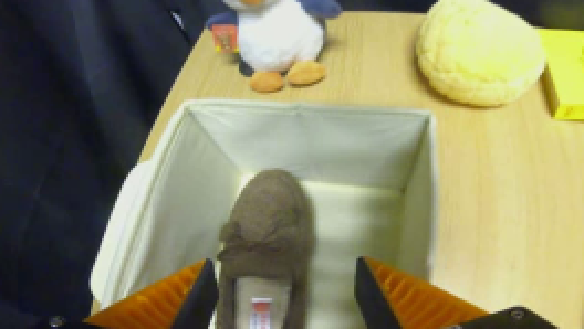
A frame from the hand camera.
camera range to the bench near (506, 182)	31.5cm
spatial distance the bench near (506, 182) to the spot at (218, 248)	34.5cm
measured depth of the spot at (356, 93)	41.4cm
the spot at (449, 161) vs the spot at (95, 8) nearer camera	The spot at (449, 161)
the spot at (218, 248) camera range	32.0cm
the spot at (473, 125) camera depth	35.7cm
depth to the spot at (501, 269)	27.5cm
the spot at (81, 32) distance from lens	56.0cm
